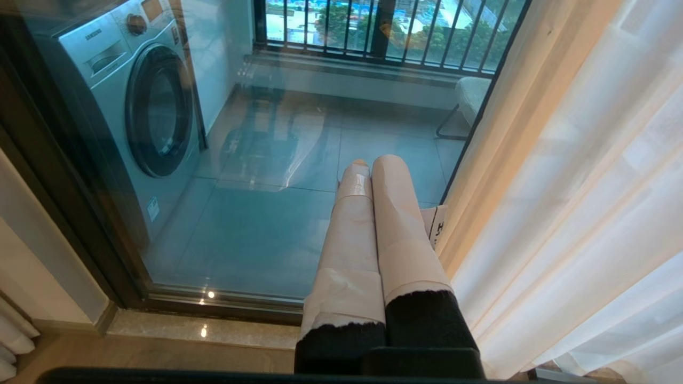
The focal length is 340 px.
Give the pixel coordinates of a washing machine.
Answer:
(139, 106)

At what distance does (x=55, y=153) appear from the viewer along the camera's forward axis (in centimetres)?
69.0

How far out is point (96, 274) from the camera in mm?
976

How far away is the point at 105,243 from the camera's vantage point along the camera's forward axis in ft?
2.920

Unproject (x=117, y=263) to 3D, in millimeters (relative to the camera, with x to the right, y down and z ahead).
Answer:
(-631, 191, 956)

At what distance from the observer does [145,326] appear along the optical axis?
113.1cm

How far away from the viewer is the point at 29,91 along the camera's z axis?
607mm

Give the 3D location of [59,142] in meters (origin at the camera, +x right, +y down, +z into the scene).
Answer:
(-0.570, -0.107, 0.685)

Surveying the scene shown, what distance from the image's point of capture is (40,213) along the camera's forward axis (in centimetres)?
79.5

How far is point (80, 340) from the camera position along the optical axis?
110.2 centimetres

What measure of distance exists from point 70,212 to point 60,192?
0.065 meters

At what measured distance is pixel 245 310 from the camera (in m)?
1.138
